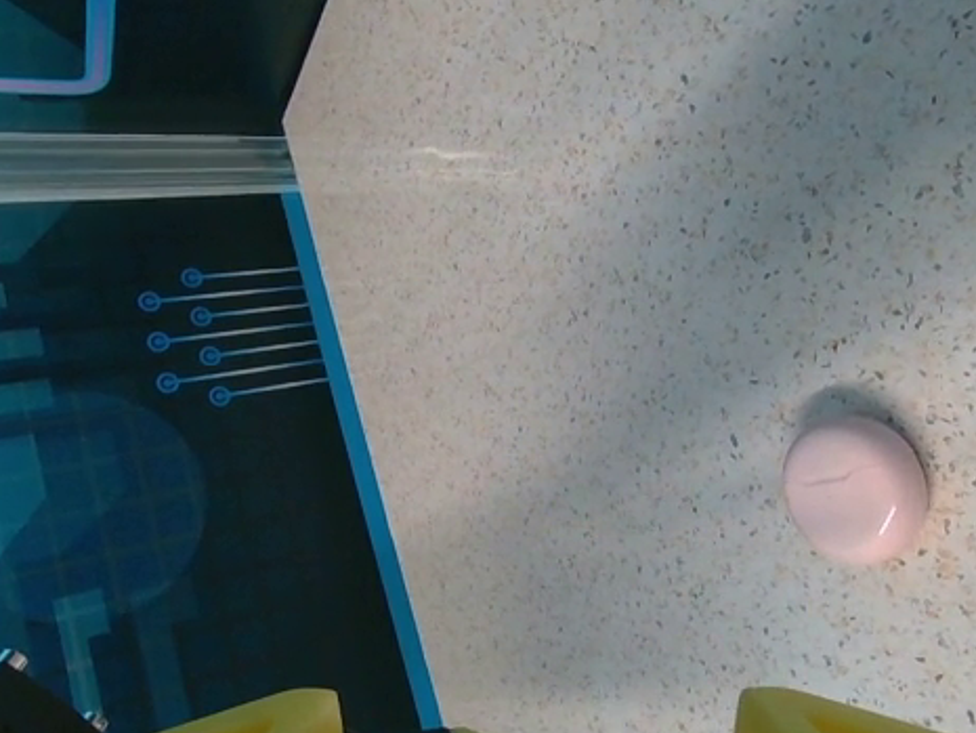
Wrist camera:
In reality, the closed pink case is 5 centimetres wide.
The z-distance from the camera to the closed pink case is 26 centimetres.
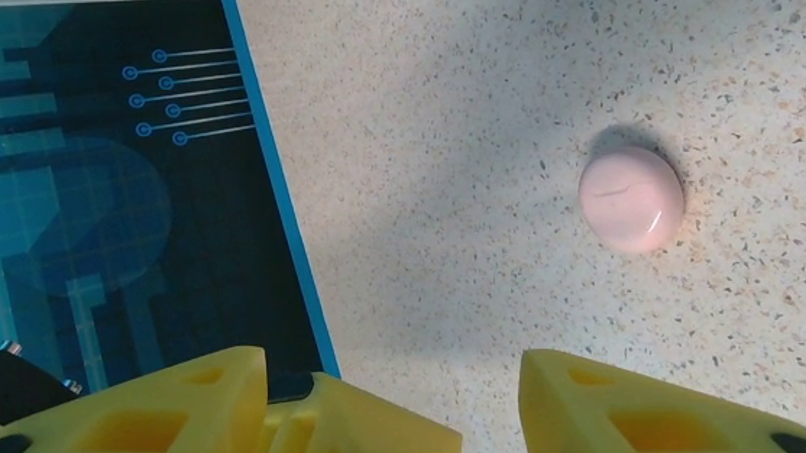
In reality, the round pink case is 5 centimetres wide.
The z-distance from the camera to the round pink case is 25 centimetres.
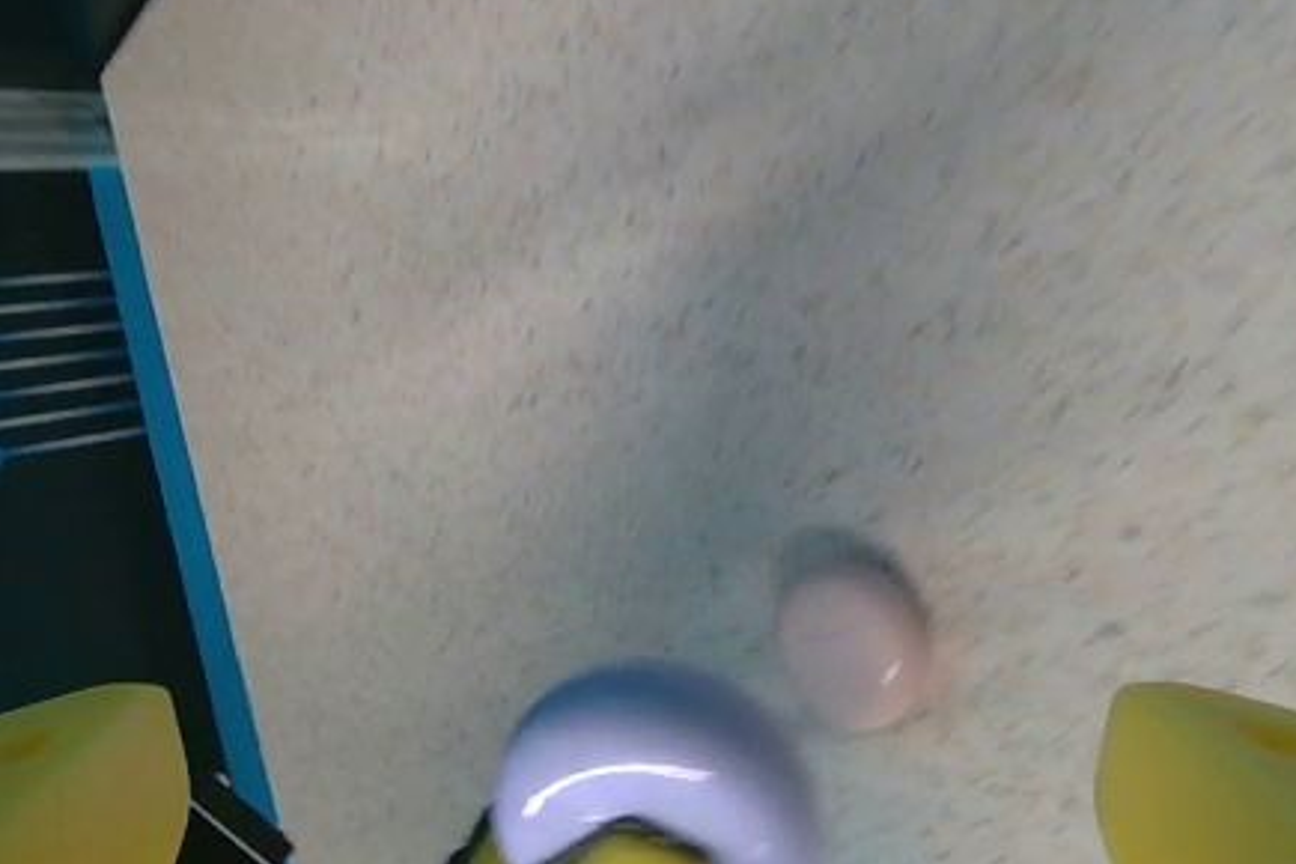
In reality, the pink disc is 4 centimetres wide.
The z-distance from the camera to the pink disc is 33 centimetres.
